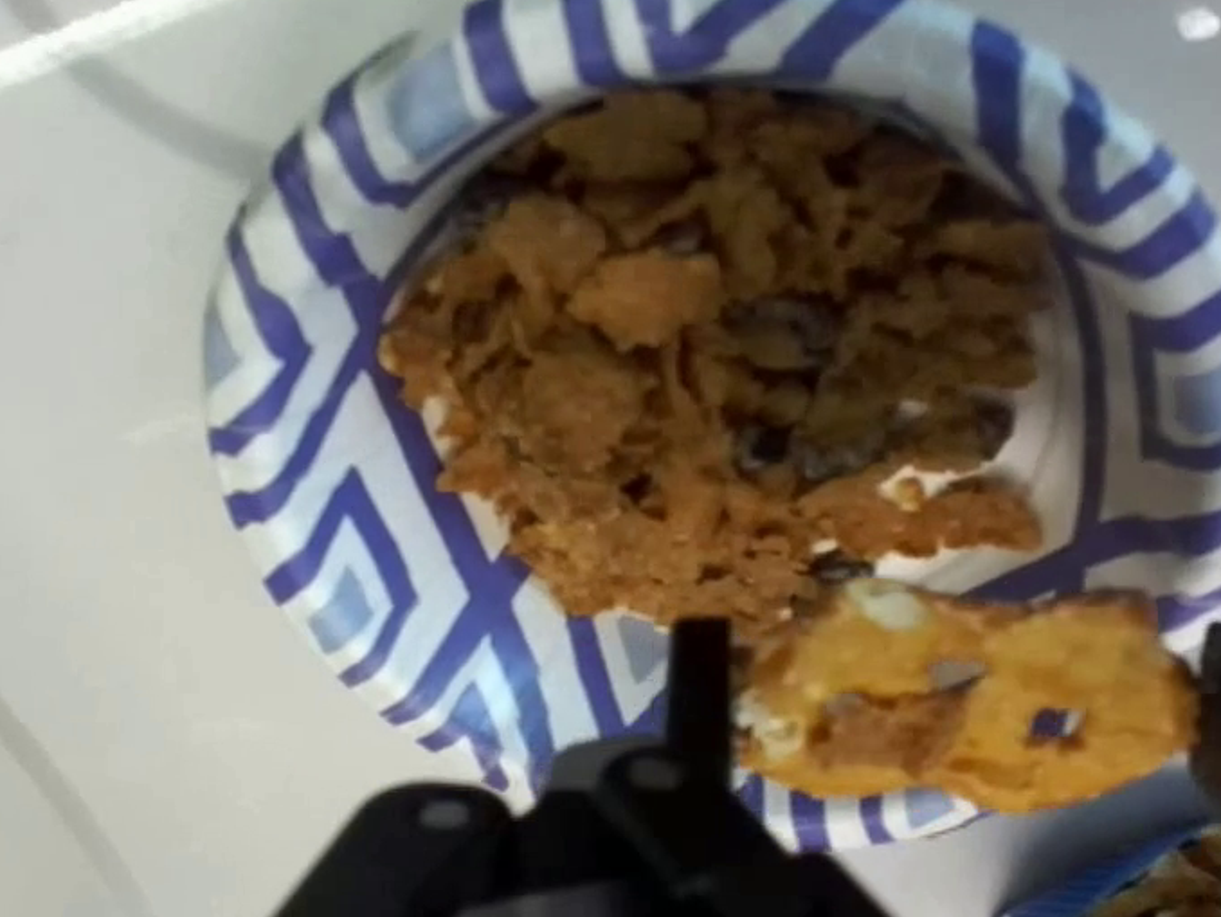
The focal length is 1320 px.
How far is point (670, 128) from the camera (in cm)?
16.7
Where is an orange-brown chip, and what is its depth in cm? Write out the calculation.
Position in the image: (1072, 692)
Endpoints: (958, 801), (971, 603)
Span in pixels = sqrt((971 - 958)^2 + (801 - 603)^2) = 198 px
Actual span ≈ 2.5 cm
Depth = focal length * actual span / span in pixels = 1320 * 2.5 / 198 = 16.7 cm
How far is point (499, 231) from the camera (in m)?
0.175
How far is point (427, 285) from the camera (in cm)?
18.7
